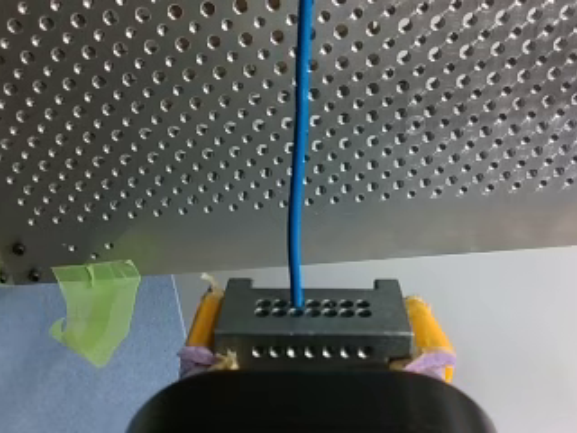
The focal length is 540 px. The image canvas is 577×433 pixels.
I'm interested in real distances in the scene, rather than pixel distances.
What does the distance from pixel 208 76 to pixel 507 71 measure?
0.20 m

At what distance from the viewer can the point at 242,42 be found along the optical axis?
35.2 centimetres

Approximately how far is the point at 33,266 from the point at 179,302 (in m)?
0.16

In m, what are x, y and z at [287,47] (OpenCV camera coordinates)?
(0.000, -0.108, 0.351)

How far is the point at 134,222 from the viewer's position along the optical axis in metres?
0.44

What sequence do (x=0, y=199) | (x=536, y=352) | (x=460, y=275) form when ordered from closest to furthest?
1. (x=0, y=199)
2. (x=460, y=275)
3. (x=536, y=352)

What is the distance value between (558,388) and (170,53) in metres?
0.69

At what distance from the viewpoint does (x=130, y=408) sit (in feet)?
2.03

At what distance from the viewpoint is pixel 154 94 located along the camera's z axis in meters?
0.37

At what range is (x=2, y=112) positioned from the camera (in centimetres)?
38.2

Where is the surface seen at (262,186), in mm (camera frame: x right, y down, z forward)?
(-20, -23, 419)

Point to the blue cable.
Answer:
[296,172]

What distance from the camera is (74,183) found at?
417mm

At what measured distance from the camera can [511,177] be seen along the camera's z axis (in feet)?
1.35

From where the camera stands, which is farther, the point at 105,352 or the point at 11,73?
the point at 105,352

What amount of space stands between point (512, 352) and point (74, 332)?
1.789 ft

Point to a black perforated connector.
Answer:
(312, 336)

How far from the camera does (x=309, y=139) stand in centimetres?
39.2

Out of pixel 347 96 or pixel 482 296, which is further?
pixel 482 296
